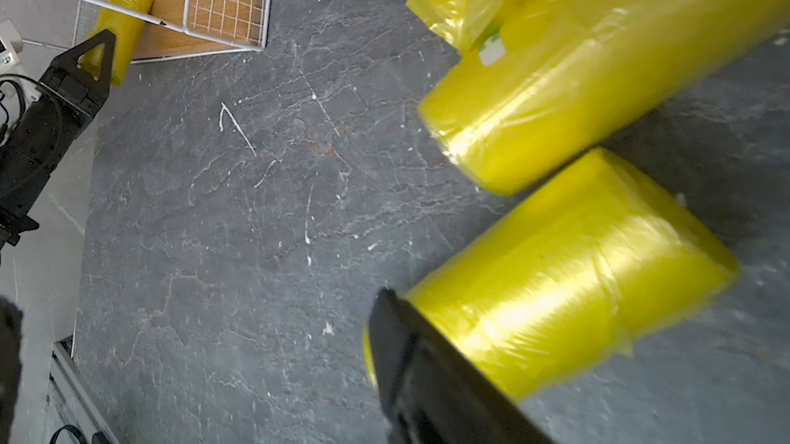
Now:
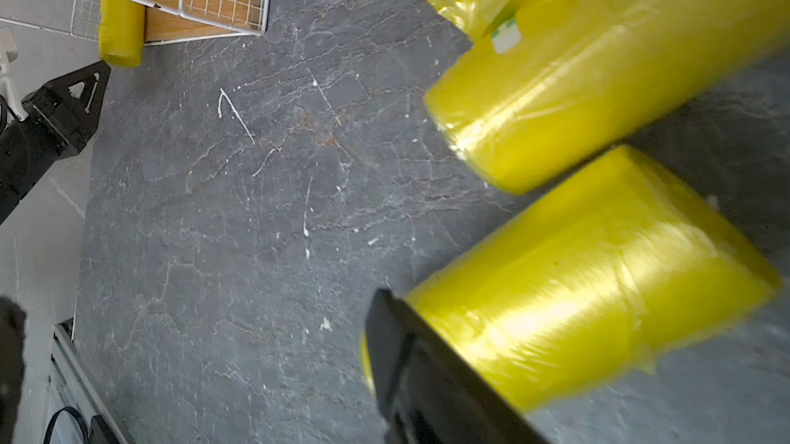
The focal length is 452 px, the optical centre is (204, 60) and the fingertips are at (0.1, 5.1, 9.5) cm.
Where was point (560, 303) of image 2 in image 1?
[546, 293]
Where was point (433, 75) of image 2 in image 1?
[426, 87]
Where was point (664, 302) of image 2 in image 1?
[638, 289]
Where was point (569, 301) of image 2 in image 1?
[555, 292]
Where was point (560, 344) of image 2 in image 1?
[548, 333]
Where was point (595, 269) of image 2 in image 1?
[577, 260]
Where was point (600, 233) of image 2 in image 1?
[579, 228]
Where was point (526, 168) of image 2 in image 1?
[513, 171]
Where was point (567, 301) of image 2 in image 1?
[553, 292]
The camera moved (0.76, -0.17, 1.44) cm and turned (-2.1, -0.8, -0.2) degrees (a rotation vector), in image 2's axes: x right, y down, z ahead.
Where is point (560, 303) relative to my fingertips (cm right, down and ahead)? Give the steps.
In image 1: (546, 293)
Lens distortion: small
Corrected for the turn = (546, 293) rotated by (2.1, 0.8, 0.2) degrees = (549, 276)
Parallax in y = 276 - 303 = -27 px
Pixels from centre = 276 - 60 = 216 px
Depth = (focal length * move down - pixels from centre * move ahead) / parallax = (452 * (-0.17) - 216 * 1.44) / (-27) = (-76.84 - 311.04) / (-27) = -387.88 / (-27) = 14.4 cm
Right of the camera ≈ 11.4 cm
Down from the camera ≈ 7.2 cm
From the fingertips = (right, down, depth) - fingertips = (11.4, 7.2, 14.4) - (0.1, 5.1, 9.5) = (11.3, 2.1, 4.9) cm
Between the fingers? no
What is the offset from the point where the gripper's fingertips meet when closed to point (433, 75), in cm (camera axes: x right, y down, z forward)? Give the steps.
In image 1: (426, 87)
Lens distortion: small
Corrected for the turn = (426, 87) rotated by (2.1, 0.8, 0.2) degrees = (433, 71)
Parallax in y = 71 - 75 = -4 px, too small to triangulate
Depth by eye ≈ 24.3 cm
Right of the camera = (x - centre x) * depth / focal length = (433 - 204) * 24.3 / 452 = 12.3 cm
Down from the camera = (y - centre y) * depth / focal length = (75 - 60) * 24.3 / 452 = 0.8 cm
From the fingertips = (right, down, depth) - fingertips = (12.3, 0.8, 24.3) - (0.1, 5.1, 9.5) = (12.2, -4.3, 14.8) cm
Between the fingers? no
